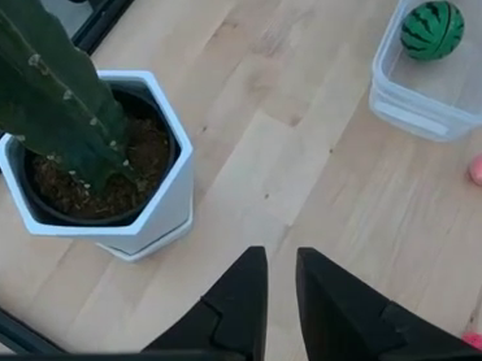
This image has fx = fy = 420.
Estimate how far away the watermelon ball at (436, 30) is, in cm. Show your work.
True size: about 6.3 cm
Opposite edges: (400, 33), (463, 28)
Size in pixels = sqrt((463 - 400)^2 + (33 - 28)^2) = 63 px
Depth = focal length * true size / size in pixels = 420 * 6.3 / 63 = 42.0 cm
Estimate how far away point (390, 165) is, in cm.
43.8
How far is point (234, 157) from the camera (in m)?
0.445
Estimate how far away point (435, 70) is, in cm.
46.8
